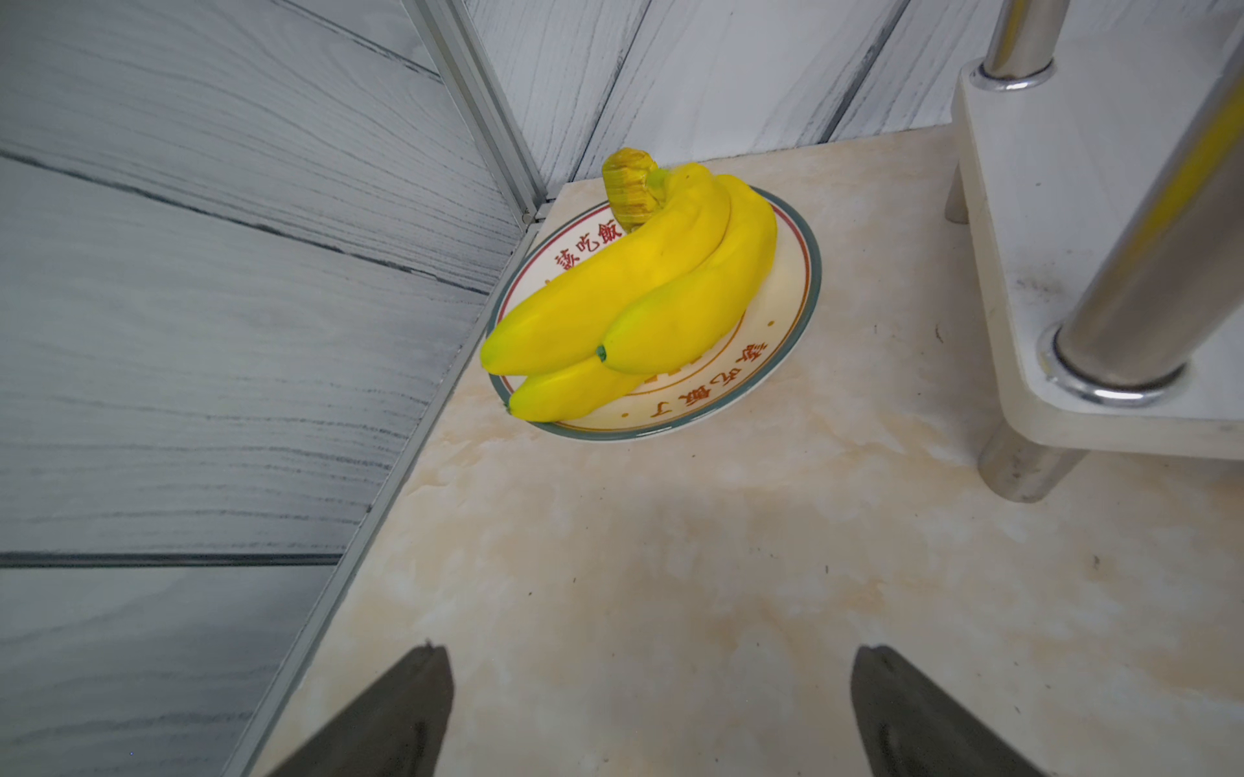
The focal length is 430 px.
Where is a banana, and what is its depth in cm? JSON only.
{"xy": [671, 325], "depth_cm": 18.5}
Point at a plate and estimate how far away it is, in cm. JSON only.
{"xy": [680, 397], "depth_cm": 21.8}
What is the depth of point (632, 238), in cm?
19.3
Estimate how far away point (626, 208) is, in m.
0.286
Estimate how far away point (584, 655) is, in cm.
17.7
